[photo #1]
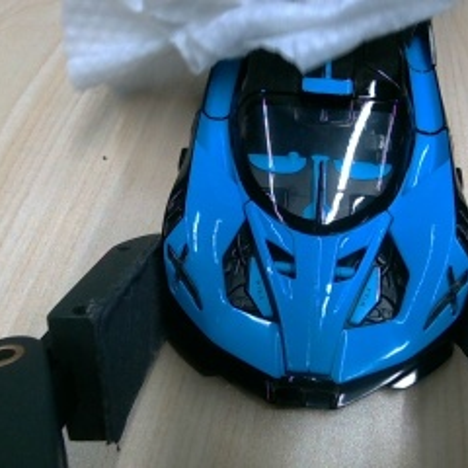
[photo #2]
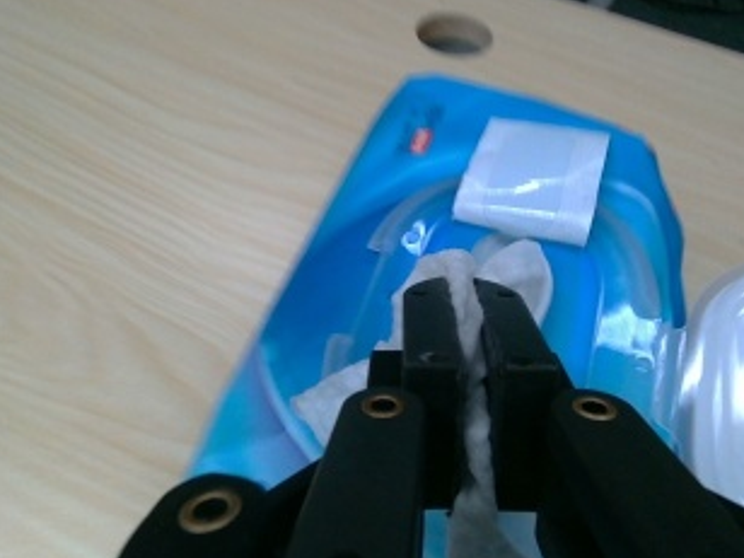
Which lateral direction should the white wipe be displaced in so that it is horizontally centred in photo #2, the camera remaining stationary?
left
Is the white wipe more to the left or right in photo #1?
left
